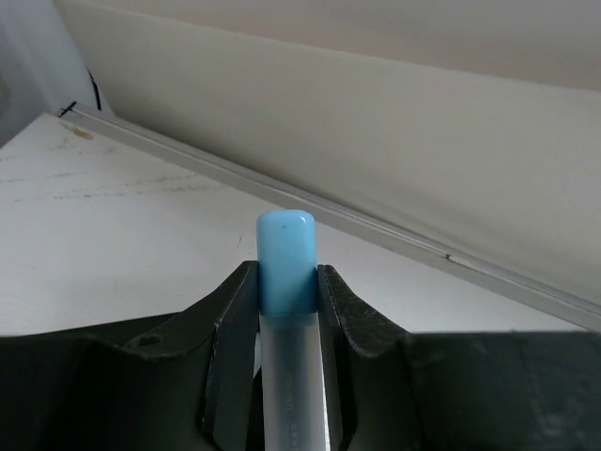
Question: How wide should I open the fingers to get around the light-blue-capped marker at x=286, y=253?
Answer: Around 22 mm

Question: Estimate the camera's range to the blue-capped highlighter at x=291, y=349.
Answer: Around 138 mm

